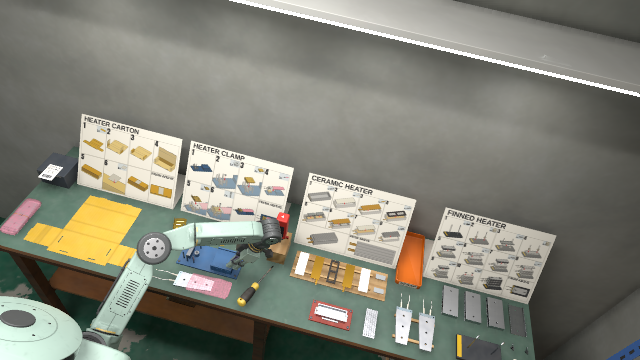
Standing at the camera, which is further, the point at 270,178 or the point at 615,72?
the point at 270,178

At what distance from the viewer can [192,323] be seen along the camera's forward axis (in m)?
1.970

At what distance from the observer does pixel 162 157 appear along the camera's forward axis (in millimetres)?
1750

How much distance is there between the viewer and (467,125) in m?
1.447

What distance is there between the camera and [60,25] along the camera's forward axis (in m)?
1.524

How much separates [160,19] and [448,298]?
4.670ft

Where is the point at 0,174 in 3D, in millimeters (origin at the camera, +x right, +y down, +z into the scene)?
(-1661, -29, 2283)

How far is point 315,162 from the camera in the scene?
1.721 metres

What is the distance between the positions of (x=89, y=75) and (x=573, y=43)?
5.271ft

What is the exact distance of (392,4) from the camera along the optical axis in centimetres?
111.3

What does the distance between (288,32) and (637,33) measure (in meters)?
0.947

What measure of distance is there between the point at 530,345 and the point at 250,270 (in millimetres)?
1071

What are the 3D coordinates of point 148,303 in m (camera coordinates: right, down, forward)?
(-0.784, 0.564, 2.006)

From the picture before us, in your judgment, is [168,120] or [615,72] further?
[168,120]

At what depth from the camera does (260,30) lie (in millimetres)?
1368

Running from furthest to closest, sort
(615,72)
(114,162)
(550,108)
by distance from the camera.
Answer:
(114,162) → (550,108) → (615,72)

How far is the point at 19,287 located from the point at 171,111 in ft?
4.842

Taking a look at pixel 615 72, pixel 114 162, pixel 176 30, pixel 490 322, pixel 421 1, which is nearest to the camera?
pixel 615 72

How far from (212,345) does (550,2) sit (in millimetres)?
2084

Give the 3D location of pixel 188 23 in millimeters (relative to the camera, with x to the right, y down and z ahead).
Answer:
(-421, -502, 1407)

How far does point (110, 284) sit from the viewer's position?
2.044m

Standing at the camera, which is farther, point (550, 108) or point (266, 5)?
point (550, 108)

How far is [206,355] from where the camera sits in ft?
7.322
